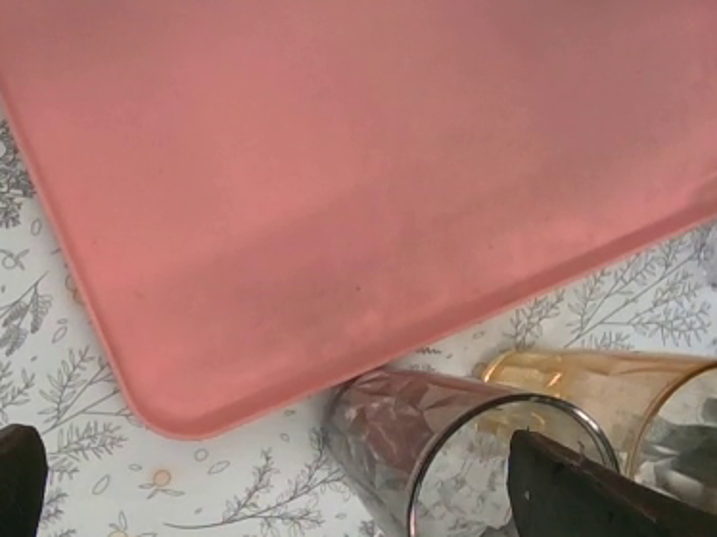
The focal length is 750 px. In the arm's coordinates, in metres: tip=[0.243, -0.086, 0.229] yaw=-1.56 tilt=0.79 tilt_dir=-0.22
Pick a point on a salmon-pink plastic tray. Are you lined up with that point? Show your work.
Salmon-pink plastic tray: at (326, 125)
Going straight down, the gripper lands at: (176, 340)
Gap right in the picture ≈ 0.074 m
Gap up in the picture ≈ 0.103 m
Picture right, in the arm's axes = (cos(yaw), sin(yaw)) = (cos(-1.56), sin(-1.56)) = (0.011, -1.000)
Picture up, in the arm's axes = (-sin(yaw), cos(yaw)) = (1.000, 0.011)
Move = gap right × picture right + gap up × picture up = 0.074 × (0.011, -1.000) + 0.103 × (1.000, 0.011) = (0.104, -0.073) m
Goal = tip + move = (0.243, -0.086) + (0.104, -0.073) = (0.347, -0.159) m
Length of the move = √(0.104² + (-0.073)²) = 0.127 m
Lined up (within 0.02 m)? 0.127 ≥ 0.02, so no
